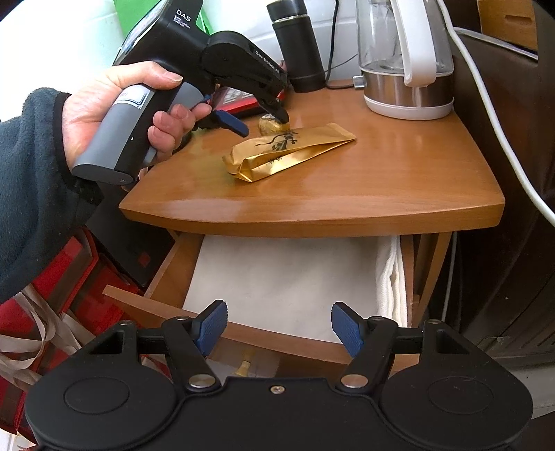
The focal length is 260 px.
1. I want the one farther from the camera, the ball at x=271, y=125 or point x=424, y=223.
the ball at x=271, y=125
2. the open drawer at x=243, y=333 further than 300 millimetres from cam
no
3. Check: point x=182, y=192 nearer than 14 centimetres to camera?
no
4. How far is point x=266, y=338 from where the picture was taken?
18.4 centimetres
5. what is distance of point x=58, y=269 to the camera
30.2 centimetres
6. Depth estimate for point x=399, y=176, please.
21.1 centimetres
